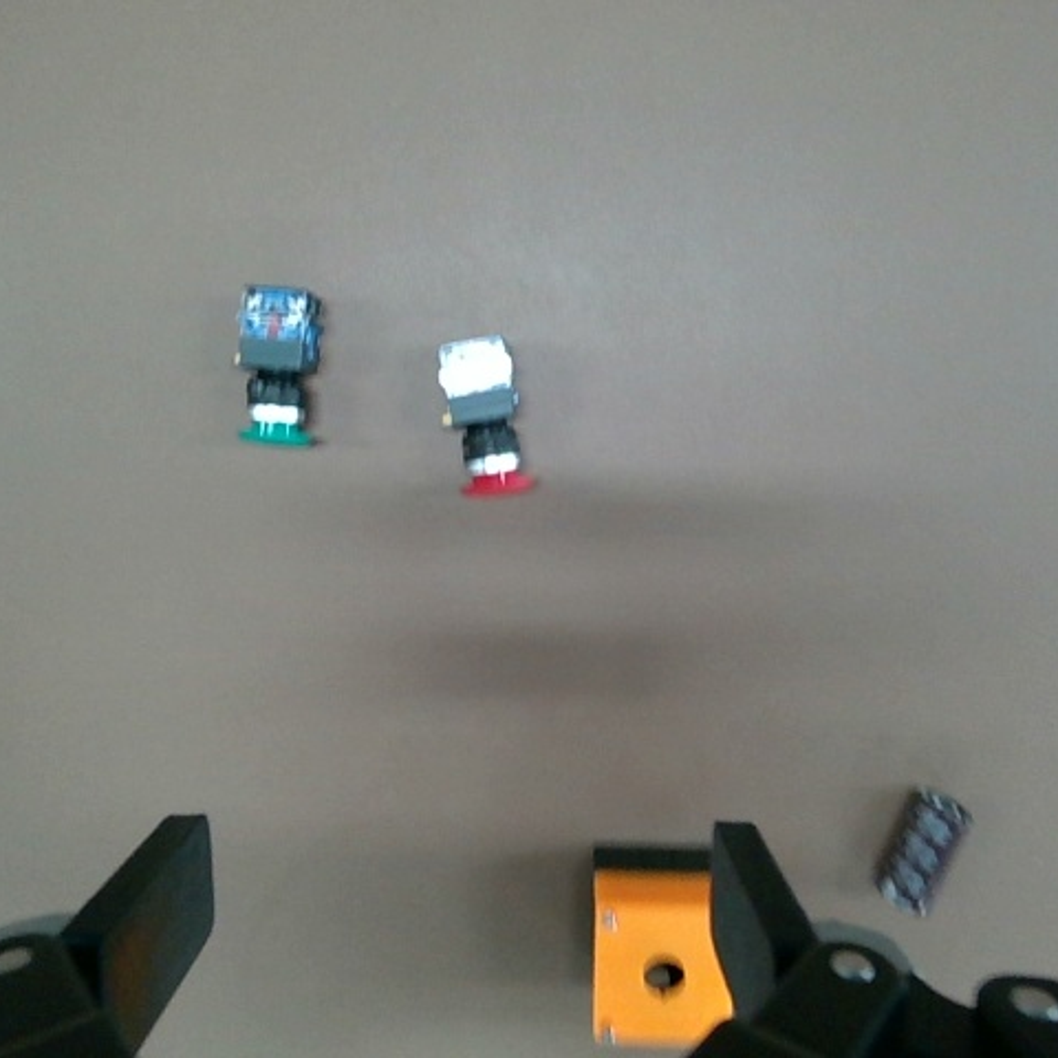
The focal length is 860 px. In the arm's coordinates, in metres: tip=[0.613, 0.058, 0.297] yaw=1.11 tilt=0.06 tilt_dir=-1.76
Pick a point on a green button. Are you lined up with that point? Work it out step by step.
Green button: at (274, 378)
Spot straight below the gripper: (531, 567)
Gap right in the image ≈ -0.130 m
Gap up in the image ≈ 0.103 m
Image right, in the arm's axes = (cos(yaw), sin(yaw)) = (cos(1.11), sin(1.11)) = (0.445, 0.896)
Image up, in the arm's axes = (-sin(yaw), cos(yaw)) = (-0.896, 0.445)
Move = gap right * image right + gap up * image up = -0.130 * (0.445, 0.896) + 0.103 * (-0.896, 0.445) = (-0.150, -0.071) m
New position = tip + move = (0.613, 0.058) + (-0.150, -0.071) = (0.463, -0.013) m
Length of the move = sqrt((-0.150)^2 + (-0.071)^2) = 0.166 m
Lined up (within 0.02 m)? 0.166 >= 0.02, so no
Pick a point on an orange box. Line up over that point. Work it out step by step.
Orange box: at (664, 970)
Spot straight below the gripper: (531, 567)
Gap right in the image ≈ 0.071 m
Gap up in the image ≈ -0.207 m
Image right, in the arm's axes = (cos(yaw), sin(yaw)) = (cos(1.11), sin(1.11)) = (0.445, 0.896)
Image up, in the arm's axes = (-sin(yaw), cos(yaw)) = (-0.896, 0.445)
Move = gap right * image right + gap up * image up = 0.071 * (0.445, 0.896) + (-0.207) * (-0.896, 0.445) = (0.217, -0.028) m
New position = tip + move = (0.613, 0.058) + (0.217, -0.028) = (0.830, 0.030) m
Length of the move = sqrt(0.217^2 + (-0.028)^2) = 0.219 m
Already lined up (within 0.02 m)? 0.219 >= 0.02, so no
